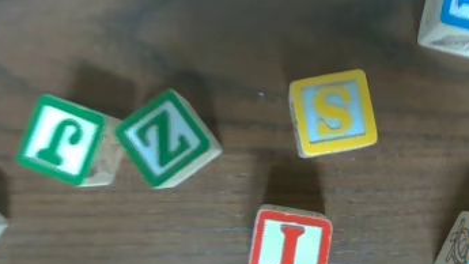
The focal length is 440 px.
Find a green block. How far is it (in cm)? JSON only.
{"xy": [166, 138], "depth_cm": 17.4}
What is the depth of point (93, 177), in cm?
18.1
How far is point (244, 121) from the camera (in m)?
0.205
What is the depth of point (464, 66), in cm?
20.4
